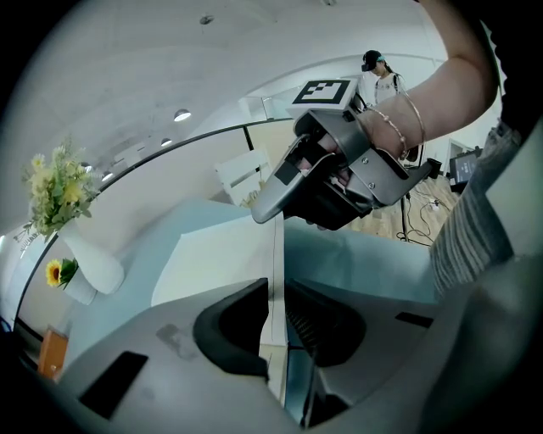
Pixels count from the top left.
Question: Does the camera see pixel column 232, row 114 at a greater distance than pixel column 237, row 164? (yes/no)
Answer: Yes

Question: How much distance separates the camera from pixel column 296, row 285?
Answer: 3.5 inches

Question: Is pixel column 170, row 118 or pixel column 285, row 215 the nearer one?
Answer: Pixel column 285, row 215

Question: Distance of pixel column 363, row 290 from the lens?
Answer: 4.3 inches

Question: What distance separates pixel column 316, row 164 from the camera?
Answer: 4.2 inches

